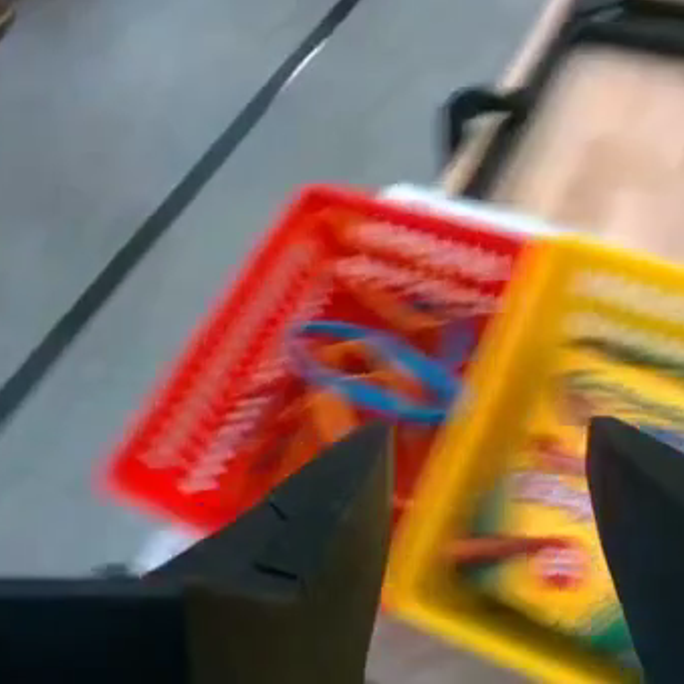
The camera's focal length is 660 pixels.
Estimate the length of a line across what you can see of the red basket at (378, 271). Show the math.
Actual span ≈ 9.8 cm
Edges: (211, 317), (436, 420)
Span in the image = √((436 − 211)² + (420 − 317)²) = 247 px
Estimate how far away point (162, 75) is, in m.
2.176
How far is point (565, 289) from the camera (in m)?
0.265
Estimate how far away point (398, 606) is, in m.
0.193
